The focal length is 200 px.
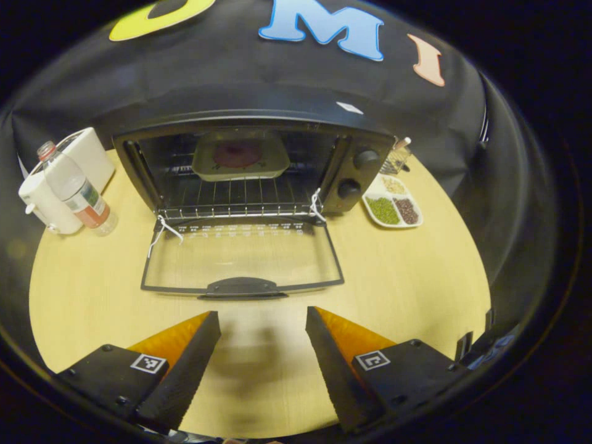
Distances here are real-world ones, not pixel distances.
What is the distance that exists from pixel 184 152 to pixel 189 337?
366 mm

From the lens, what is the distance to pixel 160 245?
0.862 ft

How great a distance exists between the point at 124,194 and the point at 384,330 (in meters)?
0.583

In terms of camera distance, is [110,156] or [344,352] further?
[110,156]

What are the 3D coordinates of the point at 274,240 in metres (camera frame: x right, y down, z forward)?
(-0.033, 0.034, 0.311)

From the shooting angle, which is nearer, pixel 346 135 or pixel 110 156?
pixel 346 135

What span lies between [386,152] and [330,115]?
0.306 ft

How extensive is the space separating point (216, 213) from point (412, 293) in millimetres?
376

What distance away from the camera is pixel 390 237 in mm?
360

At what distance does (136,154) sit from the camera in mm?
165

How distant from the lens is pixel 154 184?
8.90 inches

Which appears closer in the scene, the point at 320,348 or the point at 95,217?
the point at 320,348

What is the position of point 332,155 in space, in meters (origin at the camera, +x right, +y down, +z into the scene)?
(0.050, -0.097, 0.241)

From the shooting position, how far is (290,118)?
174 millimetres

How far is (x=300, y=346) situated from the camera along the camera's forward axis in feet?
0.723

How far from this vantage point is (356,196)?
0.292m

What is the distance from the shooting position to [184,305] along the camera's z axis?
219 millimetres
